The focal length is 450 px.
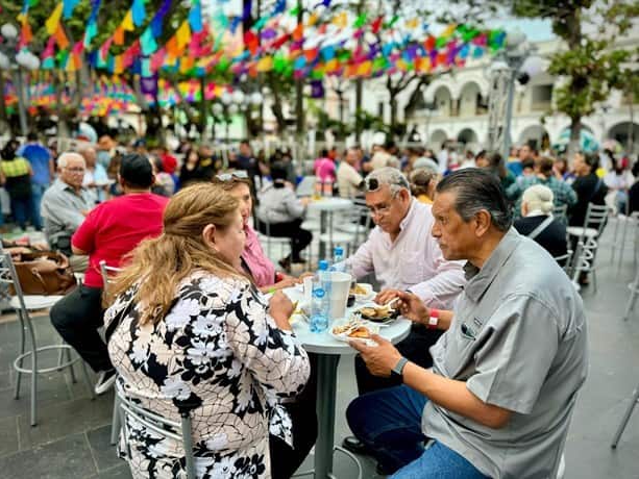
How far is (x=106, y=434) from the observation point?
2.62m

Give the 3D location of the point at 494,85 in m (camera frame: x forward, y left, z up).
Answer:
(9.99, -3.91, 3.44)

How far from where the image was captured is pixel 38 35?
1190 cm

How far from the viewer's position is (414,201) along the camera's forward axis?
8.66 feet

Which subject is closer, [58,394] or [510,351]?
[510,351]

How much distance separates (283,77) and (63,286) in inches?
783

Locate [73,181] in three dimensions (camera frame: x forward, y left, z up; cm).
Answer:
(382, 211, 50)

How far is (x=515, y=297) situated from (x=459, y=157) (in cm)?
1792

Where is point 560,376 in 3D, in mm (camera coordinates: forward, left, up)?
(1292, -696, -396)

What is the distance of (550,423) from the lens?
1310 millimetres

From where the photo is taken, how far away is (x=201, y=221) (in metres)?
1.36

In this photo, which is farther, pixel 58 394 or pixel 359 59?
pixel 359 59

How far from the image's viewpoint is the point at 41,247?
3741mm

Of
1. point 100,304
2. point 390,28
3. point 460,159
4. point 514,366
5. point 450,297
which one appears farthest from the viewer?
point 460,159

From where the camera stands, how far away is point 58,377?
3.28m

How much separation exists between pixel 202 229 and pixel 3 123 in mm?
14556

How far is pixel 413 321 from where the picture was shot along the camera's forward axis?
2.04m

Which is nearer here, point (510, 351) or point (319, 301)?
point (510, 351)

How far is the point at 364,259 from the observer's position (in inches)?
111

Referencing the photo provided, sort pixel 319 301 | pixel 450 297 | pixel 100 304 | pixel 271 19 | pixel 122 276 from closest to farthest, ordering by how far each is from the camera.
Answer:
pixel 122 276
pixel 319 301
pixel 450 297
pixel 100 304
pixel 271 19

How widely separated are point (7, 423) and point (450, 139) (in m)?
38.5

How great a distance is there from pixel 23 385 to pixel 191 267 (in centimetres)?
269

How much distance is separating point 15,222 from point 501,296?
9898 mm
